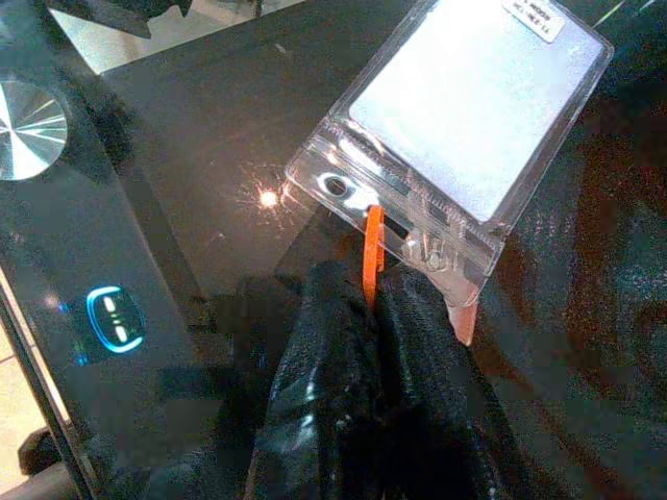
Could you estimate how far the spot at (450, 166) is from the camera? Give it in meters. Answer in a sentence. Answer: Seen from the camera, the spot at (450, 166) lies at a depth of 0.125 m.
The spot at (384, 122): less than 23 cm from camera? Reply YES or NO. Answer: YES.
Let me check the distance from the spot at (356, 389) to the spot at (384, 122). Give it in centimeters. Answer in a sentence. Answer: The direct distance between the spot at (356, 389) and the spot at (384, 122) works out to 8.7 cm.
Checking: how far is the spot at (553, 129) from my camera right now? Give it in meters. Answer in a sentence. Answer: The estimated depth of the spot at (553, 129) from the camera is 0.134 m.
